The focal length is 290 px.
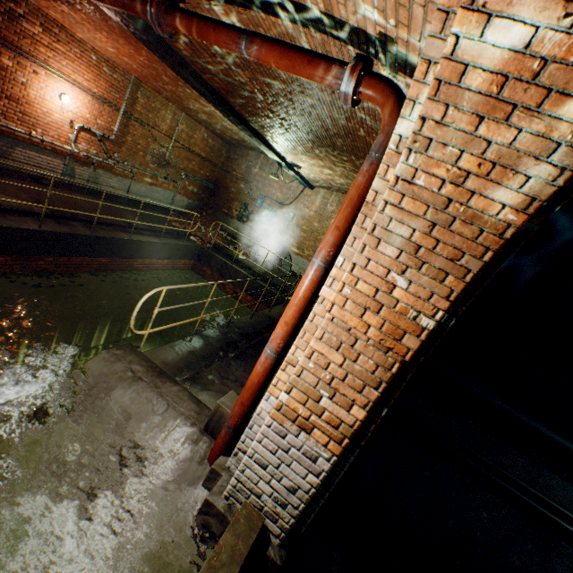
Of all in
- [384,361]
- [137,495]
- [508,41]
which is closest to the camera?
[508,41]

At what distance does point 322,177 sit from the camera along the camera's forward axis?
1054 centimetres

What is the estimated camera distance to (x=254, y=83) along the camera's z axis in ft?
16.5

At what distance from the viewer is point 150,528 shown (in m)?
2.61

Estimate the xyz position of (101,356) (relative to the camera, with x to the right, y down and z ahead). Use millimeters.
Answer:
(-2445, 930, 3789)

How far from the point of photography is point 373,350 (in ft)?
7.07

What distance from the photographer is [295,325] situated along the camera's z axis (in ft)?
8.98

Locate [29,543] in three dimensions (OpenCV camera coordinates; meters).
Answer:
(-2.07, 2.07, 2.30)

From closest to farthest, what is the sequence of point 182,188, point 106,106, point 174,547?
1. point 174,547
2. point 106,106
3. point 182,188

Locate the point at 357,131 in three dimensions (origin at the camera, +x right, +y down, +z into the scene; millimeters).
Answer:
(1223, -2669, 4922)

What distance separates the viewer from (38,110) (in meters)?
7.43

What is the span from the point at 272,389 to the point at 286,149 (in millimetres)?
7414

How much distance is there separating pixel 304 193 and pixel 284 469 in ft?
39.5

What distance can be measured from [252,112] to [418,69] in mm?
5733

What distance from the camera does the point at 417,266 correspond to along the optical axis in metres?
1.86

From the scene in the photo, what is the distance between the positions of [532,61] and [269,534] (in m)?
3.55

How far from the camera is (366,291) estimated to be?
6.82 feet

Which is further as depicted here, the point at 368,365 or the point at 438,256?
the point at 368,365

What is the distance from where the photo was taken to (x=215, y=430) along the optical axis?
339 centimetres

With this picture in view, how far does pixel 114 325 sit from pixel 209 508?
968cm

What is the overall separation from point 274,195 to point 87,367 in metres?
11.4

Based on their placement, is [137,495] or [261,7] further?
[261,7]

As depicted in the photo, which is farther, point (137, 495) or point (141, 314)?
point (141, 314)
